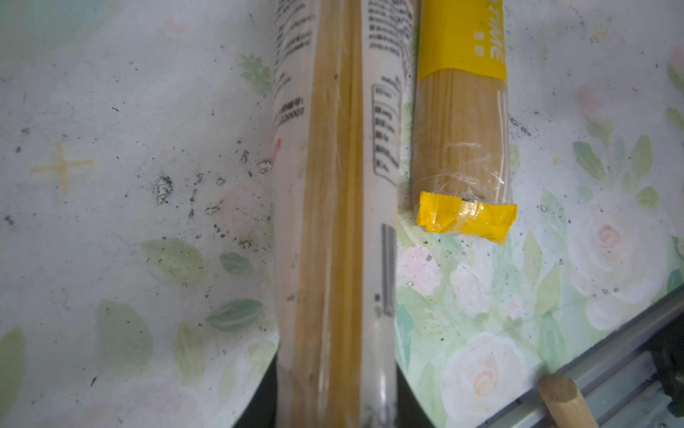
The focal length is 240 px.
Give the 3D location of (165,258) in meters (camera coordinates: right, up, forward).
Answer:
(-0.114, -0.033, 0.163)

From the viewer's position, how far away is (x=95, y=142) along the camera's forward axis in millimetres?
161

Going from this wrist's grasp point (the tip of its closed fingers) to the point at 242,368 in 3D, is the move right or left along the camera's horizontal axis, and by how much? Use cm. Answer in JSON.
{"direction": "left", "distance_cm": 6.2}

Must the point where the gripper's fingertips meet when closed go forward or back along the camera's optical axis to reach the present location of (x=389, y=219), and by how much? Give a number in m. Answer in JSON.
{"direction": "back", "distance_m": 0.033}

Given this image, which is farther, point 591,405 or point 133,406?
point 591,405

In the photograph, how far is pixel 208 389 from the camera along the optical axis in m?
0.16

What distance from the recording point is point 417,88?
0.21 metres

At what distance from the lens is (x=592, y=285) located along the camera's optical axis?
0.24 m

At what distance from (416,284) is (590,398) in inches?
8.14

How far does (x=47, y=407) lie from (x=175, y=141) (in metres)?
0.17

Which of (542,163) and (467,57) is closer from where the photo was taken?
(467,57)

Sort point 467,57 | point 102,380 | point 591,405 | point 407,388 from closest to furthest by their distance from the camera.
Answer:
point 407,388
point 102,380
point 467,57
point 591,405

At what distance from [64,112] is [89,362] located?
15.2 centimetres

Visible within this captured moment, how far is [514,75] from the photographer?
24.9 centimetres

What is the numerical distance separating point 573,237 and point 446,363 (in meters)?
0.18

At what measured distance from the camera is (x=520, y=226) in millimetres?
229

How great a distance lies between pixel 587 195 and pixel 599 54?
16.5cm

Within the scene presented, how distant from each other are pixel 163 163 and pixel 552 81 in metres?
0.38

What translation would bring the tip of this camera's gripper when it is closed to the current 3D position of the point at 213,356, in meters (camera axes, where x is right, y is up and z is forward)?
(-0.080, -0.044, 0.069)

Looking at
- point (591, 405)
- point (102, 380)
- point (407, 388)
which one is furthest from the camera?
point (591, 405)

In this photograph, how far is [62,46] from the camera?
0.537 feet

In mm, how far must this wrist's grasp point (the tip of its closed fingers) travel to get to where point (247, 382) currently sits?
111

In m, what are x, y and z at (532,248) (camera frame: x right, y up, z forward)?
(0.190, -0.037, 0.229)

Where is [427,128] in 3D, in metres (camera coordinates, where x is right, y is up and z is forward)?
(0.078, 0.060, 0.199)

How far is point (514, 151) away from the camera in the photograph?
23.8cm

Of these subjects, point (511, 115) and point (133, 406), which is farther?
point (511, 115)

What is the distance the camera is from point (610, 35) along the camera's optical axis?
0.29 metres
